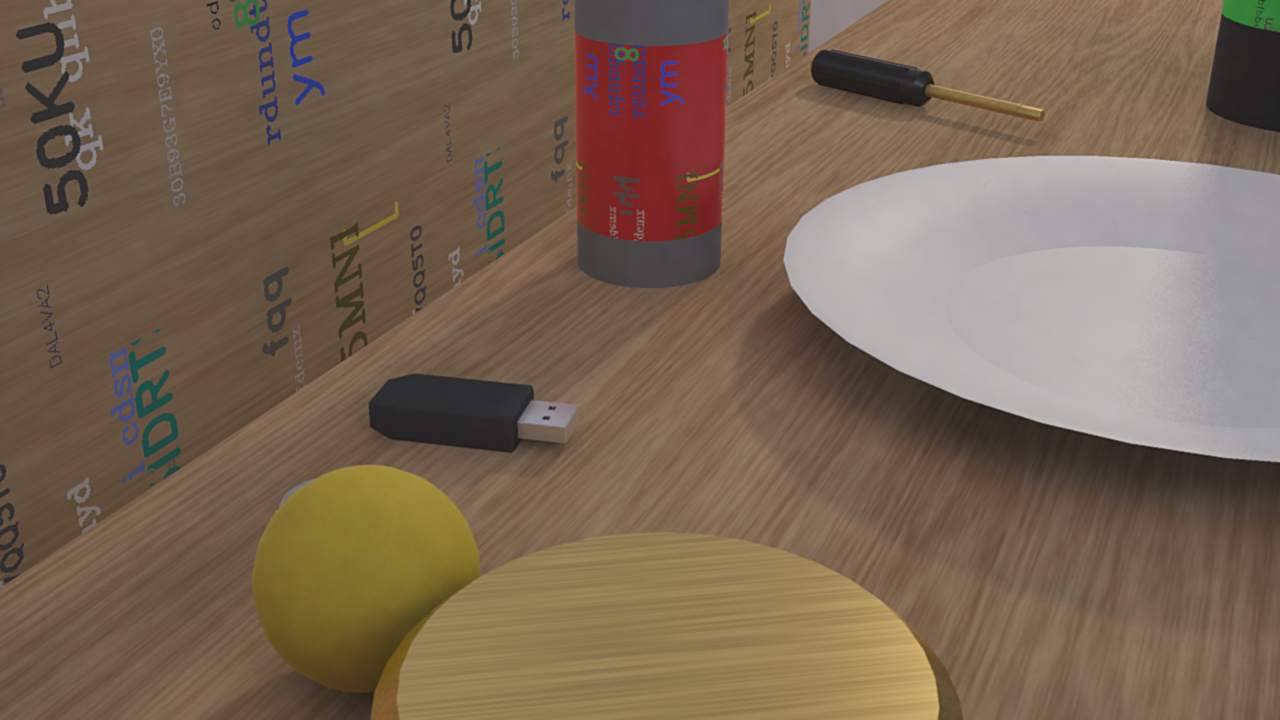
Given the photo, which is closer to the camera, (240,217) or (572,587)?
(572,587)

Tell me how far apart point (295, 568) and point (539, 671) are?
0.176 ft

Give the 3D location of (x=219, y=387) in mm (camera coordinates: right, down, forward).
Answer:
(-200, 13, 686)

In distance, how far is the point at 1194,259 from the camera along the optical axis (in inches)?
17.59

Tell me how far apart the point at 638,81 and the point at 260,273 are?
1.138 ft

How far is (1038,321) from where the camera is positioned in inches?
15.83

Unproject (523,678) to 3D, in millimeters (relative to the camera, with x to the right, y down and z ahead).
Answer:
(-17, 46, 206)

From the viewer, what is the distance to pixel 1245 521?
0.314m

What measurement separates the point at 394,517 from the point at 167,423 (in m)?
0.449

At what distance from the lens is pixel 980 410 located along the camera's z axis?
36.1cm

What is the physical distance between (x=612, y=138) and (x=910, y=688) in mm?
243

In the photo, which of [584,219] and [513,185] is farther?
[513,185]

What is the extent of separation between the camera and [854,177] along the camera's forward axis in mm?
533

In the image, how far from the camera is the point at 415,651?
0.695ft

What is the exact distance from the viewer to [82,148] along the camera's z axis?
0.579 meters

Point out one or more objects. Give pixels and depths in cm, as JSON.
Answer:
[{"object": "screwdriver", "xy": [900, 83], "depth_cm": 61.7}]

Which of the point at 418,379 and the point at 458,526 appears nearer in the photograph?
the point at 458,526

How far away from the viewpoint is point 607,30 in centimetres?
40.4
